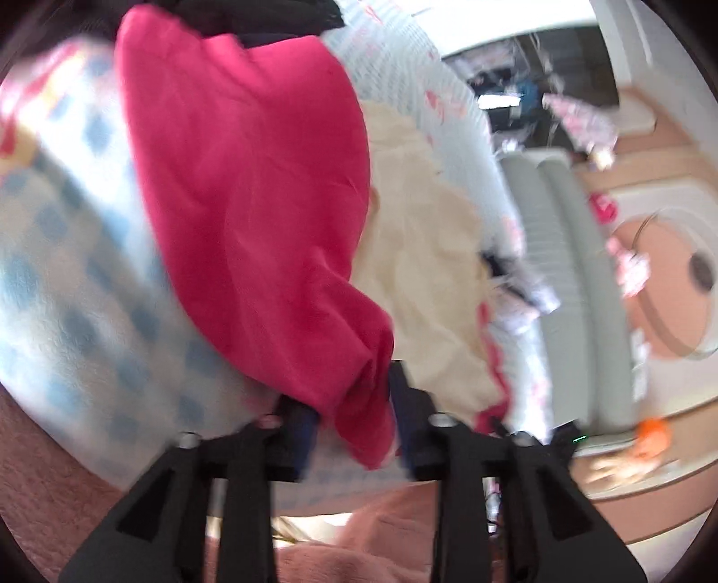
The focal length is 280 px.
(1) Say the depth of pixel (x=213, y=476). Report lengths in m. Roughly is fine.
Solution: Roughly 0.07 m from the viewpoint.
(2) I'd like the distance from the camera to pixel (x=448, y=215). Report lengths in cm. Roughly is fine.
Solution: Somewhere near 36 cm.
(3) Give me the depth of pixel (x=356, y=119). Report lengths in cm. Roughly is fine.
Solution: Around 18 cm.
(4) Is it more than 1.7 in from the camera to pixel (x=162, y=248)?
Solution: yes
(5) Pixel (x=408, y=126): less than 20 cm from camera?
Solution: no
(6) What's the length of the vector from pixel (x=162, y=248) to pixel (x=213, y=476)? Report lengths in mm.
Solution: My estimate is 93 mm.
